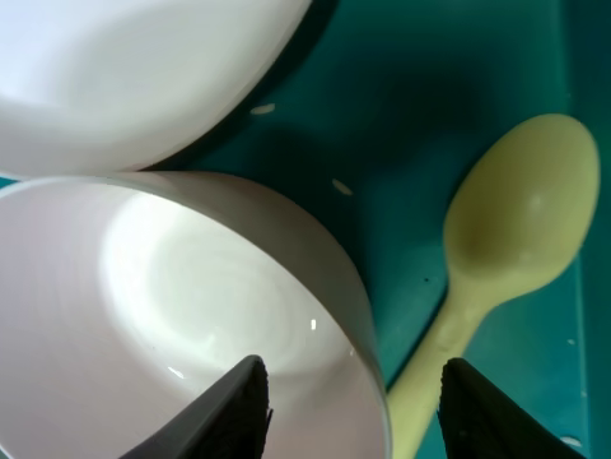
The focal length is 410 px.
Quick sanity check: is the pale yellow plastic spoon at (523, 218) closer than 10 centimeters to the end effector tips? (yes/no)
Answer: Yes.
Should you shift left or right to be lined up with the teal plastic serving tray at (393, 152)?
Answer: Right.
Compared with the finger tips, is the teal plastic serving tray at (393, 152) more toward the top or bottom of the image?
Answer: Top.
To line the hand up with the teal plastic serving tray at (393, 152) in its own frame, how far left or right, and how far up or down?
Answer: Right by 1.1 centimeters, then up by 4.3 centimeters.
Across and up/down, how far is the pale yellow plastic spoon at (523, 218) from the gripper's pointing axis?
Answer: Right by 4.3 centimeters, then up by 3.0 centimeters.
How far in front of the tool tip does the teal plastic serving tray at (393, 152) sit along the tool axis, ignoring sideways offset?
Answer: ~3.8 centimeters.
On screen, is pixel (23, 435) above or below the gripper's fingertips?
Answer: Below.
